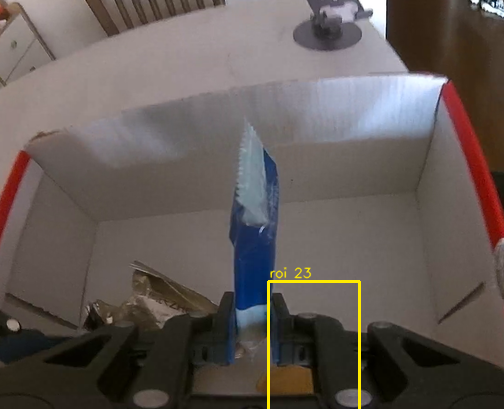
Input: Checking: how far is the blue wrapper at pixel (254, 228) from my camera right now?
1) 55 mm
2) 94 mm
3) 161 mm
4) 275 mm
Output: 2
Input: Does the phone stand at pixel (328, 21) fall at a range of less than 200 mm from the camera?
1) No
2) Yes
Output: 1
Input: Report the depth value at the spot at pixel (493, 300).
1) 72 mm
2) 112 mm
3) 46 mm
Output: 2
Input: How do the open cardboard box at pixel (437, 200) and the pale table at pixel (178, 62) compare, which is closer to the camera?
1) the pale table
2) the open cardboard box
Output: 2
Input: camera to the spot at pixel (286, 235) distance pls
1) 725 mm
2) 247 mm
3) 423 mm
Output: 2
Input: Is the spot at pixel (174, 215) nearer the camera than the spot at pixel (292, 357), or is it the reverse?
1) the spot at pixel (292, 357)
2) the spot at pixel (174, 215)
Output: 1
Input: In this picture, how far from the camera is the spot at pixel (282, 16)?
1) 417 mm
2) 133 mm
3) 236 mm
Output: 1
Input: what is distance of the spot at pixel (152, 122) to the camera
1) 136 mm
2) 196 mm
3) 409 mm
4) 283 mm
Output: 2
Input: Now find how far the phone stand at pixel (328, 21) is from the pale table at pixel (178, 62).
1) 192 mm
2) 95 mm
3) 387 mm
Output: 1
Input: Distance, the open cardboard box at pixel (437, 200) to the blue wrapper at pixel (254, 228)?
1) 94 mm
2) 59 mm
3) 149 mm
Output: 3
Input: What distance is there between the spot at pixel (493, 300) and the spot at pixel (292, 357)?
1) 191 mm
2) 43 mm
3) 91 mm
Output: 3
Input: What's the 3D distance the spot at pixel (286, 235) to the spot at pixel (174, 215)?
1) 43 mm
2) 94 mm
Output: 2
